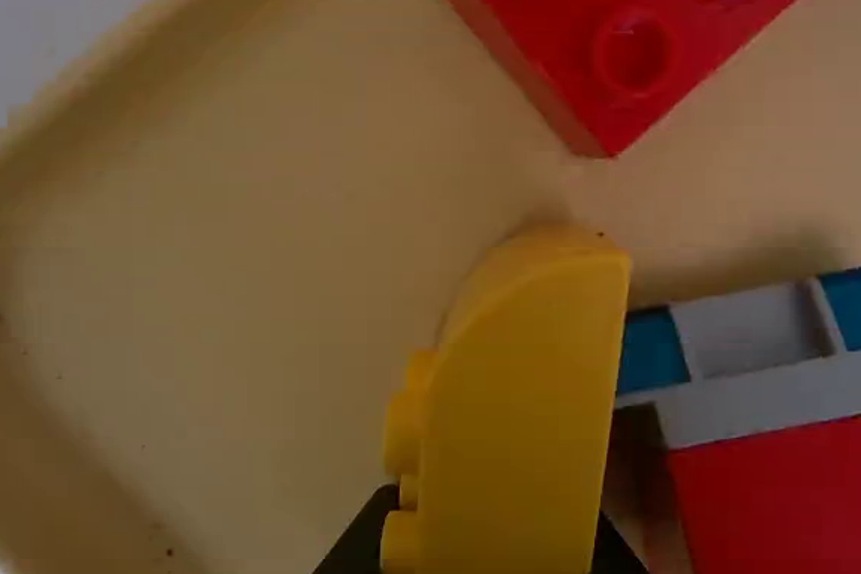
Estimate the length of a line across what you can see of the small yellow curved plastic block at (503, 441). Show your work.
Physical span: about 2.7 cm
Endpoints: (388, 426), (606, 456)
Span in the image = sqrt((606 - 388)^2 + (456 - 426)^2) = 220 px
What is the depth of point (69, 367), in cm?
9.1
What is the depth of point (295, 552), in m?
0.100
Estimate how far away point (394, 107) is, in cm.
8.5
